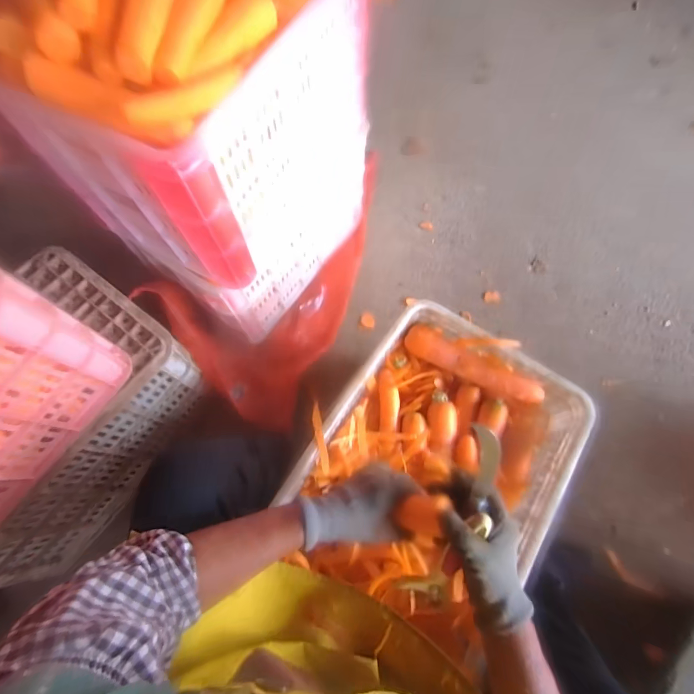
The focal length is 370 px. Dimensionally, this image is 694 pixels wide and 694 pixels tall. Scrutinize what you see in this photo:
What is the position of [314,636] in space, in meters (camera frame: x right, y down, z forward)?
(-0.039, 0.339, 0.437)

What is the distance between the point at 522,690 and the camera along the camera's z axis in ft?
1.081

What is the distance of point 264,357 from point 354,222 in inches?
16.15

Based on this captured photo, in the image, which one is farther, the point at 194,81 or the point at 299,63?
the point at 299,63

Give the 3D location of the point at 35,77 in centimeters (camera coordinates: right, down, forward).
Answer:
(-29.6, -25.5, 35.3)

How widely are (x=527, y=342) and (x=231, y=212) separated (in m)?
0.770

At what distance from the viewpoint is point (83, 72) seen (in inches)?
13.99

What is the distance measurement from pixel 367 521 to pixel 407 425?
26.5 centimetres

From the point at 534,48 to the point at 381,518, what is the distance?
1509mm

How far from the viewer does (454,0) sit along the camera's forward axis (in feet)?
5.798

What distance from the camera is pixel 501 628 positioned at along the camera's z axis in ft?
1.139

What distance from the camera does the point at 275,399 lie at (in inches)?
31.31

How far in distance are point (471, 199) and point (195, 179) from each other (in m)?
0.828

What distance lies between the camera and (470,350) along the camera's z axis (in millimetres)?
651

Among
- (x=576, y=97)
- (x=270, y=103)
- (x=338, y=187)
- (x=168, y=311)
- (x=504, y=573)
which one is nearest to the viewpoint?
(x=504, y=573)

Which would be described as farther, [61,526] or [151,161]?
[61,526]

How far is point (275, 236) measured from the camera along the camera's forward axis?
0.703 m

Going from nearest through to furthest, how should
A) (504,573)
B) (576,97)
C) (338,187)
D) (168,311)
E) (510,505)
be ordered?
(504,573) → (510,505) → (168,311) → (338,187) → (576,97)

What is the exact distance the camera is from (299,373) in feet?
2.779

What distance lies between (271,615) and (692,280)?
122.2 centimetres

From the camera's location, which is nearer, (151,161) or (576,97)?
(151,161)

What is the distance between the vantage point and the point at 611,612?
0.725 metres

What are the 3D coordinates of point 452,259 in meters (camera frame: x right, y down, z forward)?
(0.283, -0.237, 1.003)
